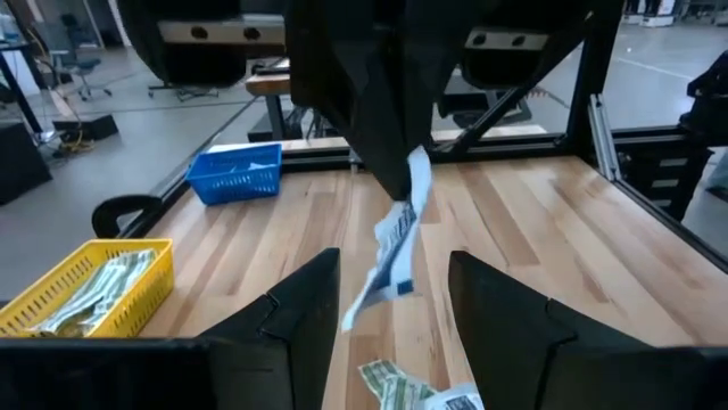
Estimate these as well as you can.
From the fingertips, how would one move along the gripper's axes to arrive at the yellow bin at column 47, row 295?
That's 13.6 inches to the left, 6.3 inches down and 9.0 inches forward.
